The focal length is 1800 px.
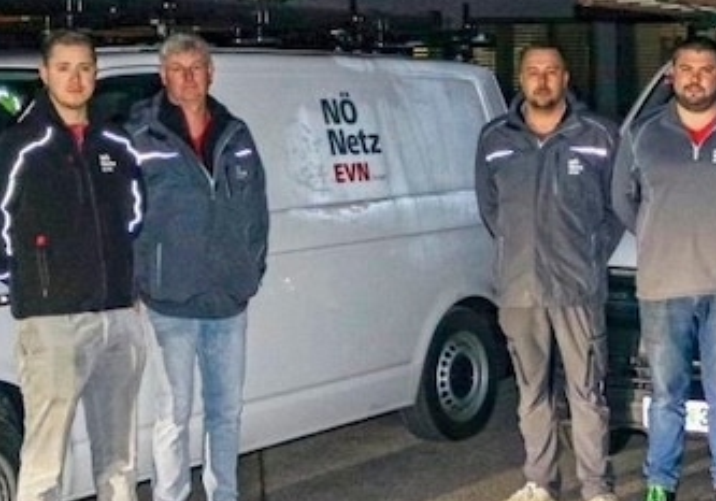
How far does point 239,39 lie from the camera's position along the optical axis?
8975 millimetres

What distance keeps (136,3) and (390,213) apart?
155 cm

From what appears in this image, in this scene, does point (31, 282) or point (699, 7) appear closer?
point (31, 282)

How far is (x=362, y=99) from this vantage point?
28.5ft

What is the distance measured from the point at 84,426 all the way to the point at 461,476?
2.25 m

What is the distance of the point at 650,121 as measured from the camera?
7284mm

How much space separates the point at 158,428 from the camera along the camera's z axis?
715cm

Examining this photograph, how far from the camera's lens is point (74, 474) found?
276 inches

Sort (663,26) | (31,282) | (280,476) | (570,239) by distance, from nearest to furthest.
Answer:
(31,282), (570,239), (280,476), (663,26)

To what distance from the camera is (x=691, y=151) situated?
23.4ft

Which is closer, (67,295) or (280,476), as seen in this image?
(67,295)

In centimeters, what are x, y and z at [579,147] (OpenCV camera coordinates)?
(92, -43, 746)

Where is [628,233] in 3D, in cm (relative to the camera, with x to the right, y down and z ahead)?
(122, -8, 804)

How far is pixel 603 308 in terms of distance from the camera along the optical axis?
7626 millimetres

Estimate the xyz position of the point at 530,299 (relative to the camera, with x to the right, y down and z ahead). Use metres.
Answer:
(0.72, 0.21, 7.53)

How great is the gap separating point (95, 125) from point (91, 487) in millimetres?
1463

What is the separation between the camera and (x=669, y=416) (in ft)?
24.0

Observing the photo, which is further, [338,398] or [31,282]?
[338,398]

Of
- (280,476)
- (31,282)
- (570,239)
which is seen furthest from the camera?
(280,476)

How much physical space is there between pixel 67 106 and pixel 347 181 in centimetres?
223

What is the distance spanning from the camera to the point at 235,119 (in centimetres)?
726

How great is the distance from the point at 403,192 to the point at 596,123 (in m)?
1.57

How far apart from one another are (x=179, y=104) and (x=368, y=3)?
17.5m
